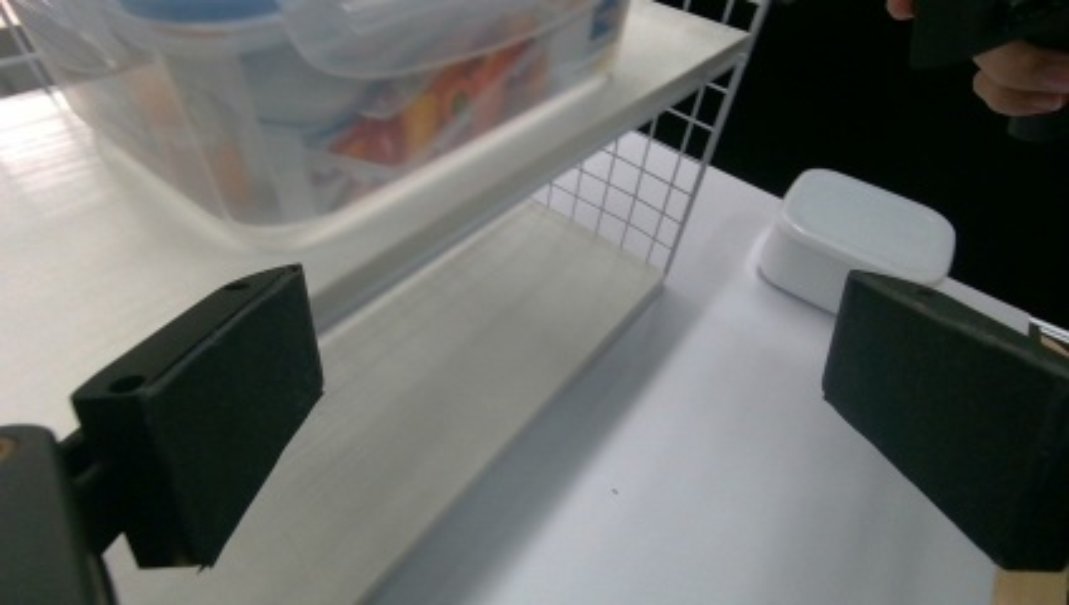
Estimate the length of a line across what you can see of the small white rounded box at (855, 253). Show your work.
True span ≈ 11.3 cm
Edge pixels: (831, 314), (881, 190)
Span in the image = √((881 - 831)² + (314 - 190)²) = 134 px
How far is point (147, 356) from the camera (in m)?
0.065
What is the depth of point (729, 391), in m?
0.382
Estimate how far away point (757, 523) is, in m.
0.318
